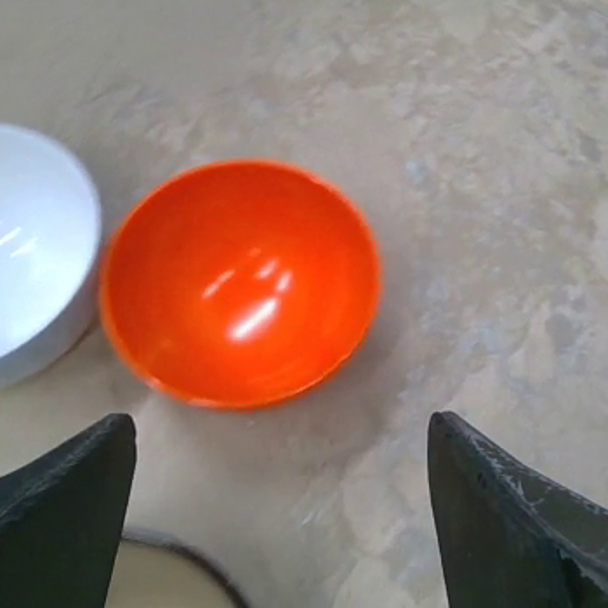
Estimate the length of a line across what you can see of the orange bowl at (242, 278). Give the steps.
True size ≈ 11.2 cm
Opposite edges: (144, 378), (334, 189)
Size in the image = √((334 − 144)² + (378 − 189)²) = 268 px
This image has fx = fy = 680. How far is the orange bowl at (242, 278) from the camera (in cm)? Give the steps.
Distance = focal length × true size / size in the image = 680 × 11.2 / 268 = 28.4 cm
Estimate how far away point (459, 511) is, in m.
0.115
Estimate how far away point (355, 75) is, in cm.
38.9
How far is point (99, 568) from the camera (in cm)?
12.1
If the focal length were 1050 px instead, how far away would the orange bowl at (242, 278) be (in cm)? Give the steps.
Distance = focal length × true size / size in the image = 1050 × 11.2 / 268 = 43.9 cm
